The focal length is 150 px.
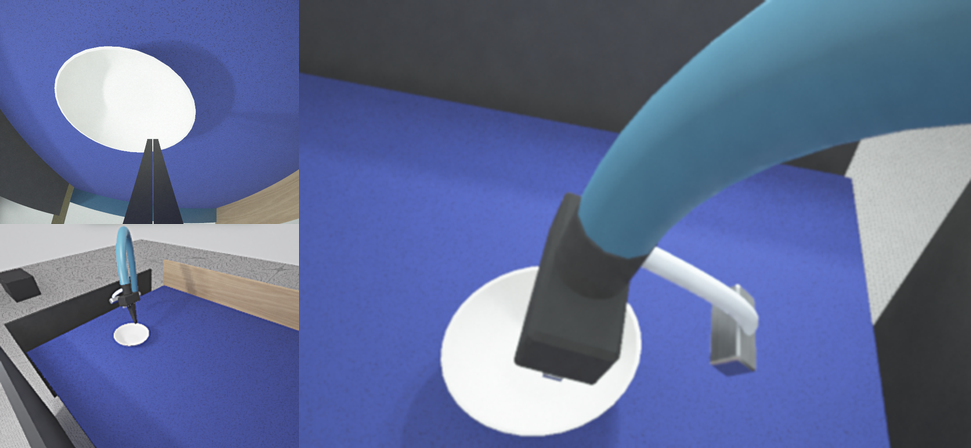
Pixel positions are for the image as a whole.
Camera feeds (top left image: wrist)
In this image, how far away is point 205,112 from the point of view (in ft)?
0.76

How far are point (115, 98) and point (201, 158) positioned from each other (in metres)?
0.26

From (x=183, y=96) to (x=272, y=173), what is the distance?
55.0cm

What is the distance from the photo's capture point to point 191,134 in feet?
0.92

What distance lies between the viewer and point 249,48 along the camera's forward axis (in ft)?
0.47

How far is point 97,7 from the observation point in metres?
0.14

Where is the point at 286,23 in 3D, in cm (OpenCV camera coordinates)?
(16.1, -10.4, 10.7)

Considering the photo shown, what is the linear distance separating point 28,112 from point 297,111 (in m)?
0.60

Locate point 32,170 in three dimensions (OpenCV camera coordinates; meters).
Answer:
(-0.604, 0.304, 0.593)

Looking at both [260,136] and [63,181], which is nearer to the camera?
[260,136]

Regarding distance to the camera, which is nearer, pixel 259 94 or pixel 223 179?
pixel 259 94

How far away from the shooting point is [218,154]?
0.33m

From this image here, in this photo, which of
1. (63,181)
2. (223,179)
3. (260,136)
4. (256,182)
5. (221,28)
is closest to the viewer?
(221,28)

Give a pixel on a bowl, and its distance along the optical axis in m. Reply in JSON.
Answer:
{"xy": [124, 98], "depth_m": 0.228}

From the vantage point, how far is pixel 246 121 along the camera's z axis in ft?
0.77

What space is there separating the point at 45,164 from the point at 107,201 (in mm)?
527

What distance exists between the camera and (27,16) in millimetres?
137

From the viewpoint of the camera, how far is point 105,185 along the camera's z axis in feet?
2.23
